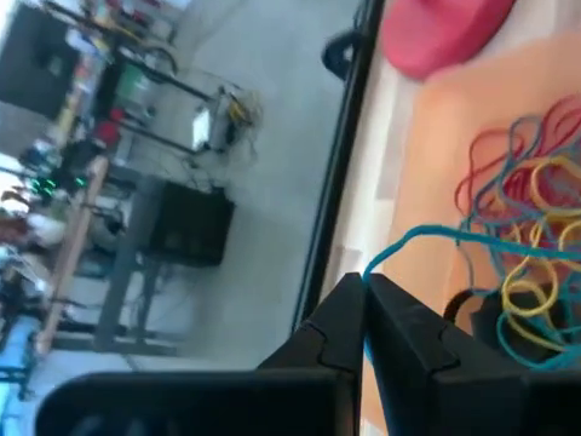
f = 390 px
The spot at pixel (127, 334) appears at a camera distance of 3.09 metres.
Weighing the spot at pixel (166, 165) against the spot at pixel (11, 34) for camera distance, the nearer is the spot at pixel (11, 34).
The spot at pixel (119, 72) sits 3.15 metres from the camera.
